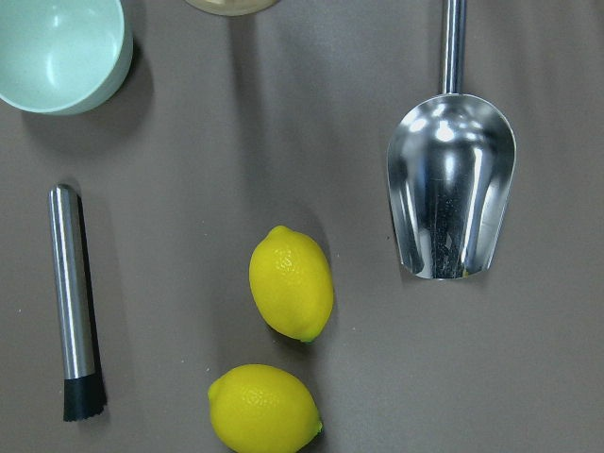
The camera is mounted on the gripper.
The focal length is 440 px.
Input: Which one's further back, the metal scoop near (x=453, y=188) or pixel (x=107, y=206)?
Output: That would be pixel (x=107, y=206).
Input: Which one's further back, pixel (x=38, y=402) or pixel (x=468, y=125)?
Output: That would be pixel (x=38, y=402).
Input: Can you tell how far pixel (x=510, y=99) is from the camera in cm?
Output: 37.1 centimetres, roughly.
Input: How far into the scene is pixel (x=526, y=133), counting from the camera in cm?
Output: The camera is 36.8 centimetres from pixel (x=526, y=133).
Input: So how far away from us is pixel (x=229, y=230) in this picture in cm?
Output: Depth: 39.3 centimetres.
